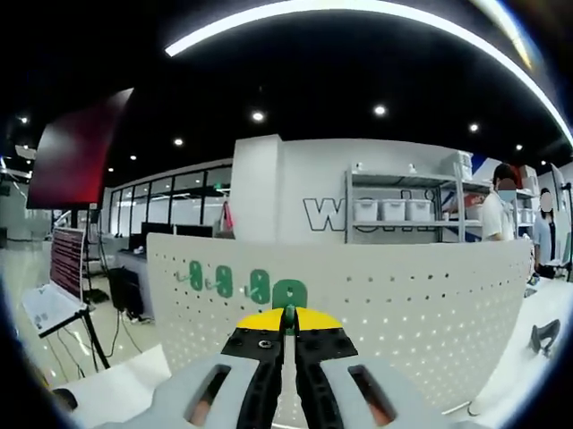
The mounting plate @ (431, 305) sits 7 in from the camera.
Of the shelving rack @ (403, 210) and the green hook assembly @ (290, 307), the one in front from the camera's view is the green hook assembly.
The distance from the camera to point (151, 314) is 65 in.
